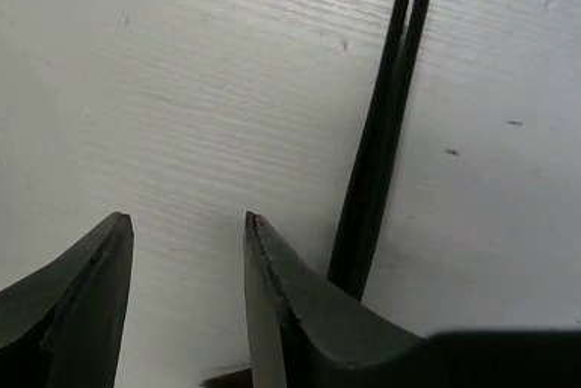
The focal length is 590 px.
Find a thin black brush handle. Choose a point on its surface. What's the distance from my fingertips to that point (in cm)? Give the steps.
Where the fingertips would meet: at (186, 228), depth ~ 14.9 cm
Thin black brush handle: at (367, 195), depth ~ 20.6 cm
Ahead = object depth - fingertip depth = 20.6 - 14.9 = 5.7 cm
Right of the fingertips ~ 6.1 cm
Down from the fingertips ~ -0.5 cm
Distance = sqrt(ahead**2 + right**2 + down**2) = sqrt(5.7**2 + 6.1**2 + (-0.5)**2) = 8.4 cm
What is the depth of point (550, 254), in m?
0.20
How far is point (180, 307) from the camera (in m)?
0.24
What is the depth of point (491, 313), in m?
0.21
